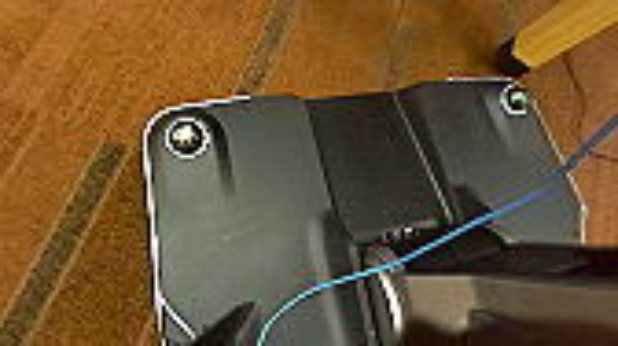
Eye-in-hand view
The z-distance from the camera to the surface at [277, 200] is 0.43 m.
The direct distance between the surface at [251, 93] and the surface at [402, 34] works out to 0.46 m.
Of the surface at [152, 196] and the surface at [251, 93], the one in front from the camera's view is the surface at [152, 196].
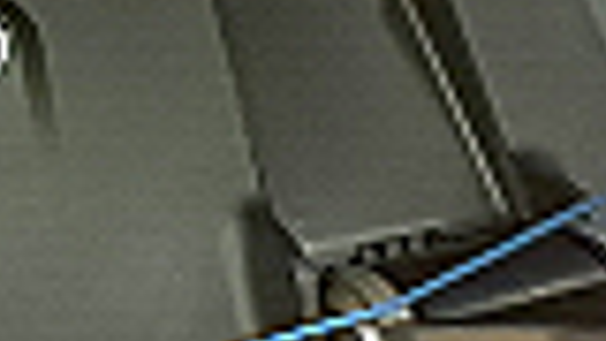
The z-distance from the camera to the surface at [420, 155] is 0.53 m.
The direct distance between the surface at [412, 109] and the surface at [132, 208] works out to 0.23 m.
Of the surface at [34, 49] and the surface at [412, 109], the one in front from the camera's view is the surface at [34, 49].
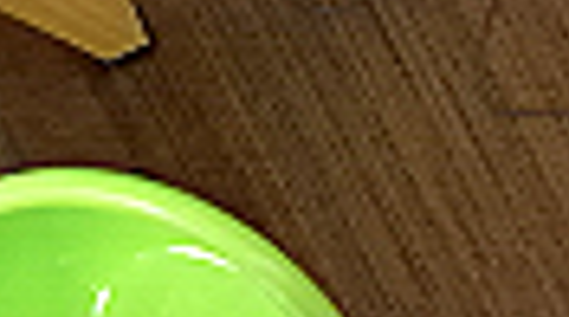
The z-distance from the camera to the surface at [552, 145] is 0.92 m.
The direct distance between the surface at [552, 145] and the surface at [80, 249] works out to 0.89 m.
